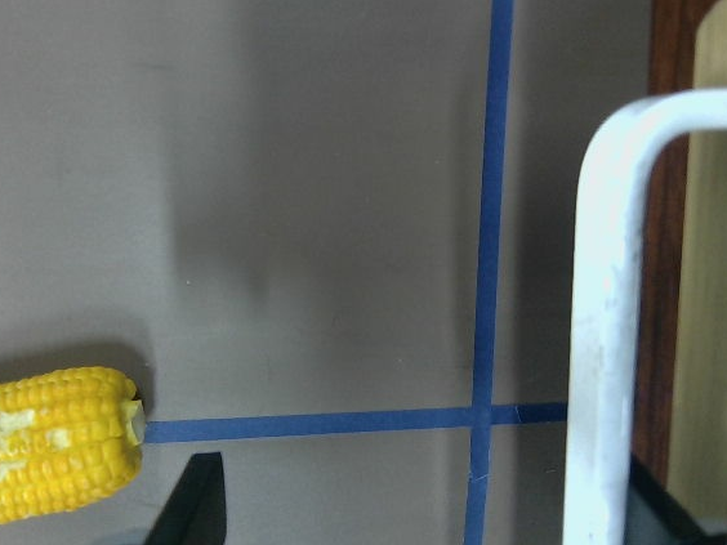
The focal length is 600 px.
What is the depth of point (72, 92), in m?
0.23
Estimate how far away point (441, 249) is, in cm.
26.8
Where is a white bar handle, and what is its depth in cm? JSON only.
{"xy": [625, 146], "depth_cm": 14.0}
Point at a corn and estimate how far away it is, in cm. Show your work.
Location: (44, 445)
Edge pixels: (21, 380), (49, 512)
Span in the image = sqrt((49 - 21)^2 + (512 - 380)^2) = 135 px
Physical span: about 4.8 cm
Distance = focal length * physical span / span in the image = 600 * 4.8 / 135 = 21.3 cm
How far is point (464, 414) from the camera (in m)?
0.28
